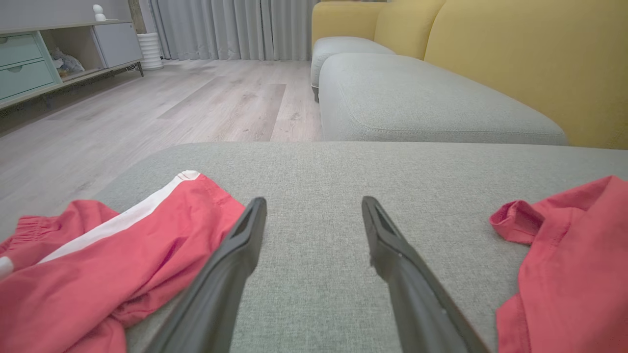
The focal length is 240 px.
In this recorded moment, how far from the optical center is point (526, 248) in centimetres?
18.9

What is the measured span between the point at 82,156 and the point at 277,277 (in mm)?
1400

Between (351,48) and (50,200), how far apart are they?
5.907 ft

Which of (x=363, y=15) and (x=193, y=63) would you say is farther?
(x=193, y=63)

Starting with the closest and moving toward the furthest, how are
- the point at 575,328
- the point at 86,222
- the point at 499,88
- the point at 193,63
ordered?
the point at 575,328 → the point at 86,222 → the point at 499,88 → the point at 193,63

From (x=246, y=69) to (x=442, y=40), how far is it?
2.191 m

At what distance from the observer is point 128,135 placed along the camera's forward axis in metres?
1.251

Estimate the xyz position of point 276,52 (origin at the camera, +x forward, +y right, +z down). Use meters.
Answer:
(3.274, -0.521, -1.858)

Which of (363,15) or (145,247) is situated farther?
(363,15)

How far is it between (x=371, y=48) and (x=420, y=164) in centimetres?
171.2

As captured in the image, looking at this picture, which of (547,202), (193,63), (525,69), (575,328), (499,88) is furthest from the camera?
(193,63)

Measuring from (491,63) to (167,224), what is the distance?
1148 millimetres

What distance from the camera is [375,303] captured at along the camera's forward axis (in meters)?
0.156

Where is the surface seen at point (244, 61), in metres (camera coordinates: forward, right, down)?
(3.187, -0.936, -1.692)

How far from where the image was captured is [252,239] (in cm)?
8.4

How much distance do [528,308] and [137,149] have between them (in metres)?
1.416

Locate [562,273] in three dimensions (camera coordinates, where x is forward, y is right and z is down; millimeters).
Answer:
(146, 160, 56)

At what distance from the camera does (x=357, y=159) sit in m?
0.321

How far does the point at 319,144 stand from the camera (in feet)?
1.209

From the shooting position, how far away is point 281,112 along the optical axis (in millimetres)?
1559

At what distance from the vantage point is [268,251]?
0.190 m

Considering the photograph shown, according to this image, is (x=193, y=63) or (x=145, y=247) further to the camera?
(x=193, y=63)

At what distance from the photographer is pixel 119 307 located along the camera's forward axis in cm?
14.0
